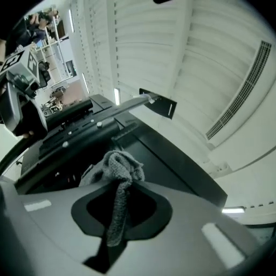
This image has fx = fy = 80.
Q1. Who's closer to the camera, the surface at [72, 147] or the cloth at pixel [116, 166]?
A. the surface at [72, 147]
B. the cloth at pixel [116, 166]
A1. B

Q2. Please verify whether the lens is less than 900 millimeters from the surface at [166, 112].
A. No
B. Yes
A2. B

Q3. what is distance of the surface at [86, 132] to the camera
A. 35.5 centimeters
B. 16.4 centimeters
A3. B

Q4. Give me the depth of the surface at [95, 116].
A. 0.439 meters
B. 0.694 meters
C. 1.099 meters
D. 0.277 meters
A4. D

